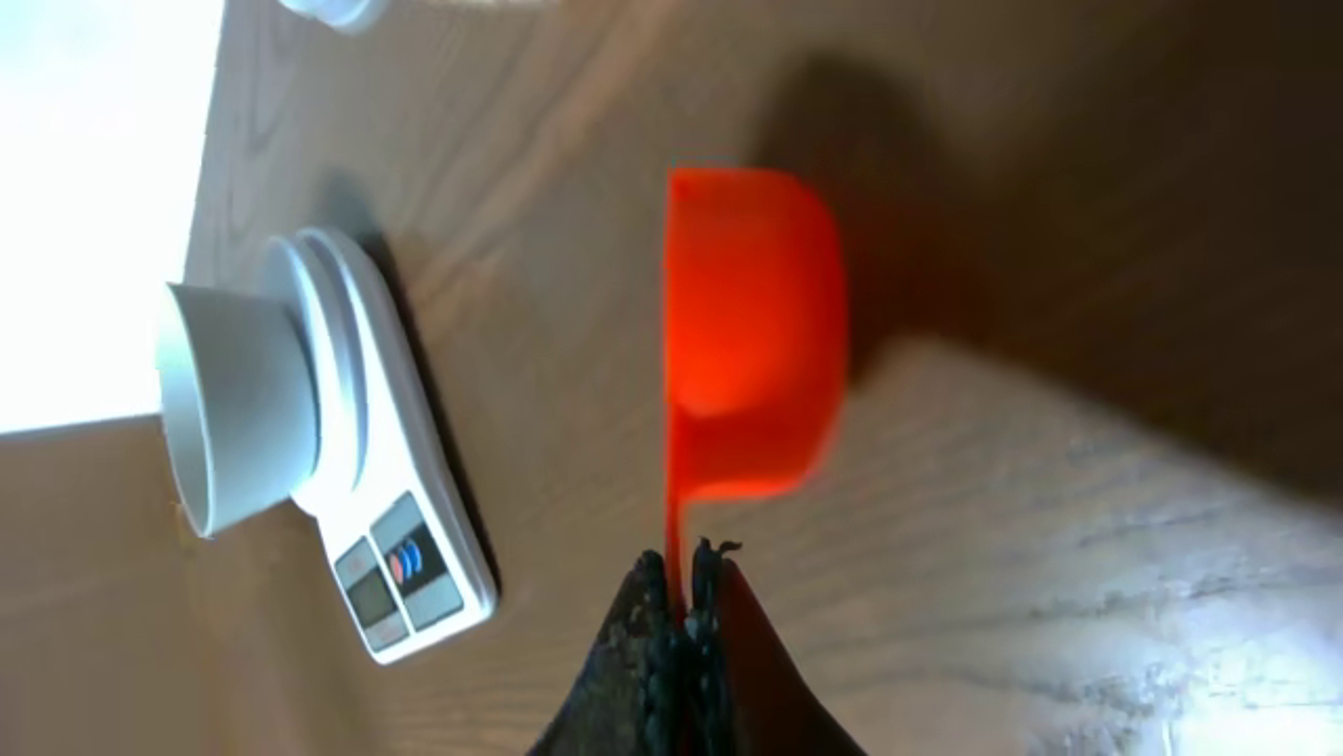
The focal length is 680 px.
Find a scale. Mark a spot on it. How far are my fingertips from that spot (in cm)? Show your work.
Where the fingertips would meet: pixel (663, 624), depth: about 9.5 cm
Scale: pixel (380, 496), depth: about 31.2 cm
Ahead = object depth - fingertip depth = 31.2 - 9.5 = 21.7 cm
Right of the fingertips: about -13.0 cm
Down from the fingertips: about 2.1 cm
Total distance = sqrt(ahead^2 + right^2 + down^2) = sqrt(21.7^2 + (-13.0)^2 + 2.1^2) = 25.4 cm
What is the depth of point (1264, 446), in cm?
10.3
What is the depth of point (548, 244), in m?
0.231
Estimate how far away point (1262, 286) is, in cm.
10.1
